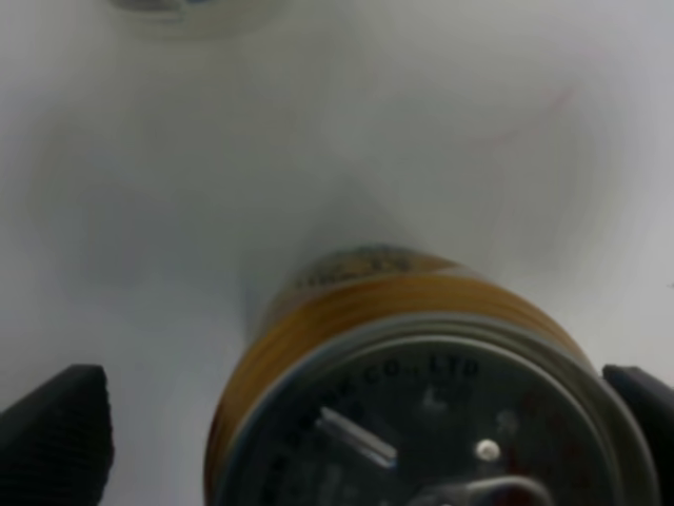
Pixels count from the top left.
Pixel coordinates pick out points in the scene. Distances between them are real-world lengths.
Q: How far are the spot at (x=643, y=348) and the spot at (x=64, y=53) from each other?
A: 16.9 cm
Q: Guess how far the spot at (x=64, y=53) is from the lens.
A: 16.0 cm
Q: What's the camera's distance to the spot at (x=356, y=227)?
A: 16.7 cm
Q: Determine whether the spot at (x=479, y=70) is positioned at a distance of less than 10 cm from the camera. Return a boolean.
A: false
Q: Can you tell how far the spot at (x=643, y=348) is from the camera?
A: 17.3 cm
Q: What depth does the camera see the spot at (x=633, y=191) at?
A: 16.9 cm
